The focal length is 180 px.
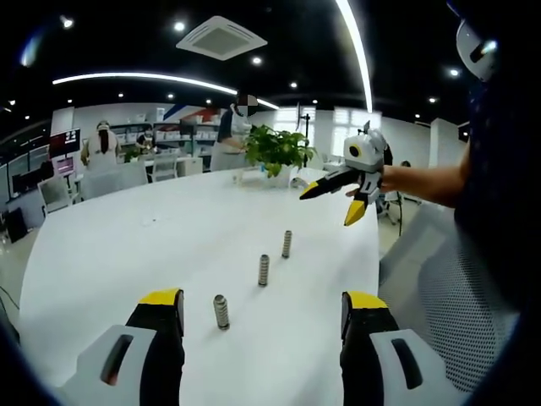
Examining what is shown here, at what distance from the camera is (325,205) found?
0.70 metres

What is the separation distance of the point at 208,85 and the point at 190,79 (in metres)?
0.54

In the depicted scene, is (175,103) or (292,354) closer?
(292,354)

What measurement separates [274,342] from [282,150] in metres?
0.80

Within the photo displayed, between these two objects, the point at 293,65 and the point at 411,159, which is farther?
the point at 411,159

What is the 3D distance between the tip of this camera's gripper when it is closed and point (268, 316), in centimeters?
12.9

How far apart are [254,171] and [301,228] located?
43.48 inches

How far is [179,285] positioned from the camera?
0.815 ft

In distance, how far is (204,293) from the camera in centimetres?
24.1

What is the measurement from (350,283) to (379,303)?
0.22 m

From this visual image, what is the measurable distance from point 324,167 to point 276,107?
9.217 ft

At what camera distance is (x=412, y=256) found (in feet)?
0.81

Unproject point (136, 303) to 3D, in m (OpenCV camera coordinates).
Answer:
(-0.196, 0.141, 0.188)

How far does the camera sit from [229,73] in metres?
3.32

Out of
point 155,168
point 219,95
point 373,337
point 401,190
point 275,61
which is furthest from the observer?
point 219,95

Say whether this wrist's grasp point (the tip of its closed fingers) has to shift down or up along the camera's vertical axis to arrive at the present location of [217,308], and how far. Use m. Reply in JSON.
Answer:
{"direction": "down", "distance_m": 0.053}

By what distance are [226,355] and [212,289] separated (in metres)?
0.12

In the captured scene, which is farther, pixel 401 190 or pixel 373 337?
pixel 401 190

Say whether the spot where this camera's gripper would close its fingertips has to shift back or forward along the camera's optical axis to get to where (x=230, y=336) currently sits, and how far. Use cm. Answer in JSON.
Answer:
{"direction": "forward", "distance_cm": 6.1}

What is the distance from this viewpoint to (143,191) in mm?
782

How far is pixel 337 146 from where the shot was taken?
4661mm

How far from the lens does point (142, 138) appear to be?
3150mm

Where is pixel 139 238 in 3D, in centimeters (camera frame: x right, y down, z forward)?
(-31.8, 7.2, 35.9)

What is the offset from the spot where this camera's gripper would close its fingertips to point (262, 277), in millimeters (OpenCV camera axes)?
(-10, 47, 151)

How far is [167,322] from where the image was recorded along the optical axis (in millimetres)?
64

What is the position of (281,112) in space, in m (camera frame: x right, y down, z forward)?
(0.503, -3.173, 5.219)

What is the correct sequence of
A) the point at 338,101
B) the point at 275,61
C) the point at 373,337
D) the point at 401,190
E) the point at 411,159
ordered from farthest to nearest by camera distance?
the point at 338,101 > the point at 411,159 > the point at 275,61 > the point at 401,190 > the point at 373,337
